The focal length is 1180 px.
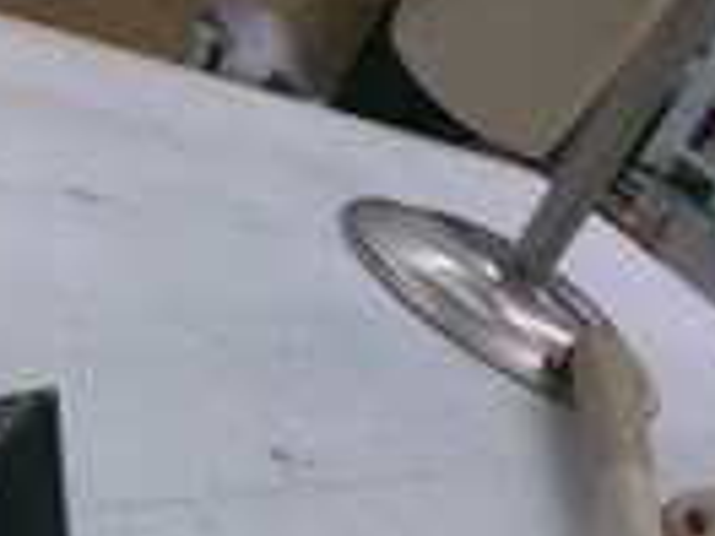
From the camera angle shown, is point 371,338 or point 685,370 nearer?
point 371,338

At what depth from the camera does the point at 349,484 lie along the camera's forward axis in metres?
0.284

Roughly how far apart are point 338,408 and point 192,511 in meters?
0.084

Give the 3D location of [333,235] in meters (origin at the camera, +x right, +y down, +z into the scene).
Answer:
(-0.009, -0.011, 0.445)

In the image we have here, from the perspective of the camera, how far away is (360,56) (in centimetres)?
343.5

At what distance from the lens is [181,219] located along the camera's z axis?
0.379 meters

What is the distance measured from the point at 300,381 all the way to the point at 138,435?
0.073m

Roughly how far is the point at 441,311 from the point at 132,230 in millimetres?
122

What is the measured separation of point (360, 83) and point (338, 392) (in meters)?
3.137

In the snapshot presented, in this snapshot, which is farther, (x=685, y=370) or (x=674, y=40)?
(x=685, y=370)

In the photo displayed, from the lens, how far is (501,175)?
71.0cm

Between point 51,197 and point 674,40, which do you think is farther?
point 674,40

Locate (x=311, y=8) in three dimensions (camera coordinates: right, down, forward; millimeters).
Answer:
(-125, -705, 3343)

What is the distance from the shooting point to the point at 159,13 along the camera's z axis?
2.139 meters

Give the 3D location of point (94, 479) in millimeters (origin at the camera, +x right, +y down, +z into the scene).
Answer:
(-52, 42, 231)

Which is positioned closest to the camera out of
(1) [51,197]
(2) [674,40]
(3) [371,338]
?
(1) [51,197]

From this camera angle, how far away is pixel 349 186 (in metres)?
0.517

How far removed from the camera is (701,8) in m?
0.437

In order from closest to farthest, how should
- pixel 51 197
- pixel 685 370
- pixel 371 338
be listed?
pixel 51 197 < pixel 371 338 < pixel 685 370

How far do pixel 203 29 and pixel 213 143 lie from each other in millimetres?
2253

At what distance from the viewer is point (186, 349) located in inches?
11.87

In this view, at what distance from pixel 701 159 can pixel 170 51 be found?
3.208m

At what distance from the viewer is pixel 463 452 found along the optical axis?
1.096 feet
